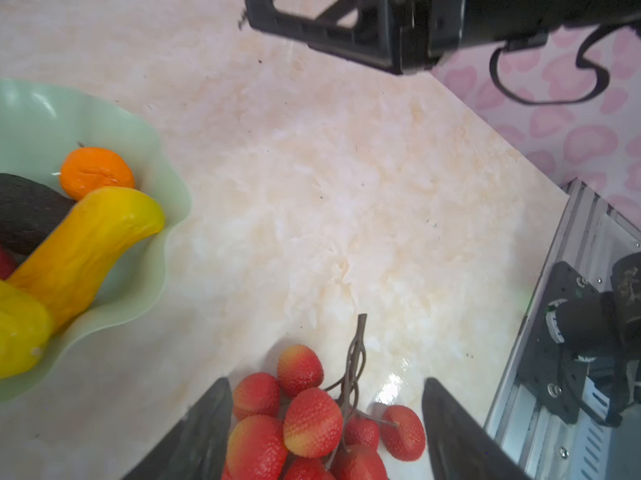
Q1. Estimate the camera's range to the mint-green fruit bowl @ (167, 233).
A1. 8.0 inches

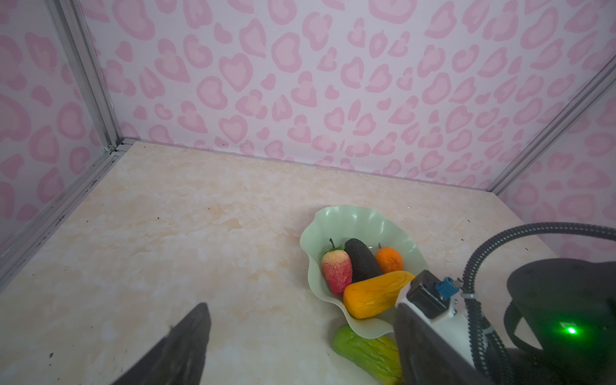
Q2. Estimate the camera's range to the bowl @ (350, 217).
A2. 17.1 inches

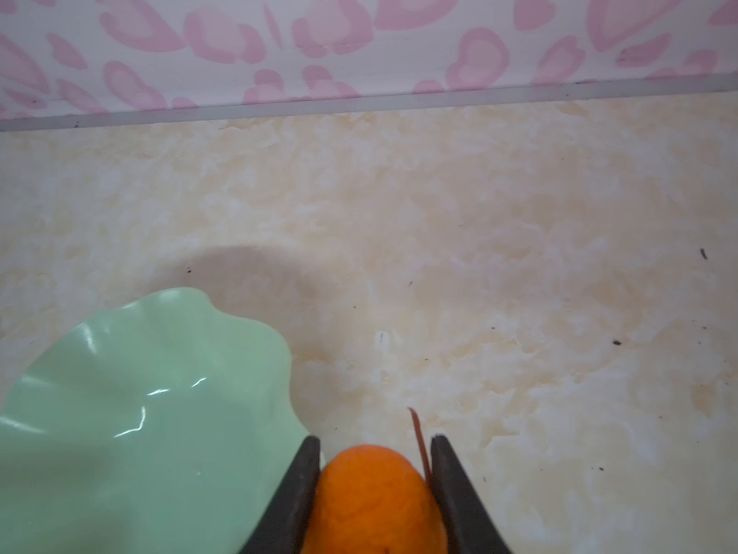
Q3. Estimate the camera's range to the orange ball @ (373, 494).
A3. 3.0 inches

